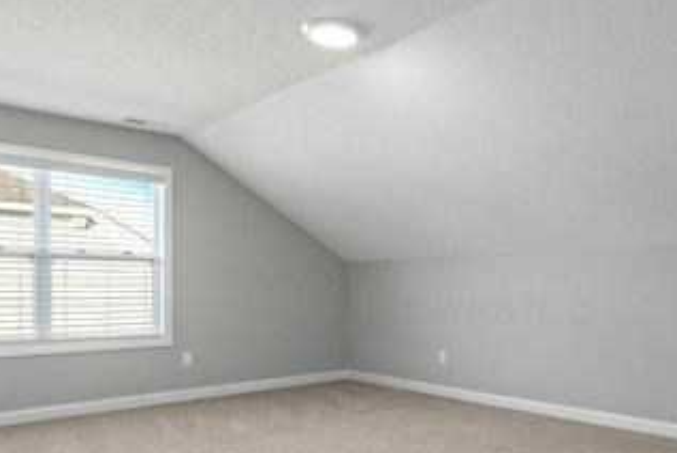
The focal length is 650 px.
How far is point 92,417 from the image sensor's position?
527 centimetres

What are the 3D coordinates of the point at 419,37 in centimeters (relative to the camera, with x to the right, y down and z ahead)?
(43, -94, 340)

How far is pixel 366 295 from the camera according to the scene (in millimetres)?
6716

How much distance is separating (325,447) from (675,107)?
9.31 feet

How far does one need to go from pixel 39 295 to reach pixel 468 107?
11.8ft

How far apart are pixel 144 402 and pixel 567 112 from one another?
163 inches

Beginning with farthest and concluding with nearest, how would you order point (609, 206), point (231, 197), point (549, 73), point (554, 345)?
1. point (231, 197)
2. point (554, 345)
3. point (609, 206)
4. point (549, 73)

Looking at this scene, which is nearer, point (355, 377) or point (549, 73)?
point (549, 73)

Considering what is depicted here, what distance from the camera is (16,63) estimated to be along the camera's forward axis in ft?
14.1

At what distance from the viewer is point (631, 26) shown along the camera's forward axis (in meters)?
2.71

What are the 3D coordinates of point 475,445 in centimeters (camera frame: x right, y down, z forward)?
(87, 140, 397)

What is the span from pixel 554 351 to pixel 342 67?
8.51 feet

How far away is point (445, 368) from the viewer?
5.77 meters

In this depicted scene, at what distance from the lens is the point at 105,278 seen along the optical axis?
571 cm

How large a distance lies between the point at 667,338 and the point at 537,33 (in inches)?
90.3

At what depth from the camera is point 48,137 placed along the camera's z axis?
5450 mm

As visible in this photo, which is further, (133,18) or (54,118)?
(54,118)

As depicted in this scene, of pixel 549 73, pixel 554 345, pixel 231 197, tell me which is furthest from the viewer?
pixel 231 197

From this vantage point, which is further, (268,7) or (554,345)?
(554,345)

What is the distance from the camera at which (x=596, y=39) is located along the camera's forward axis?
286 cm

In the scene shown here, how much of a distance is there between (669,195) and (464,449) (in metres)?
1.99

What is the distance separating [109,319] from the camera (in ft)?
18.6

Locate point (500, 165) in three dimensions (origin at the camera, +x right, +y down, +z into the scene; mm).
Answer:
(1054, -389, 4144)
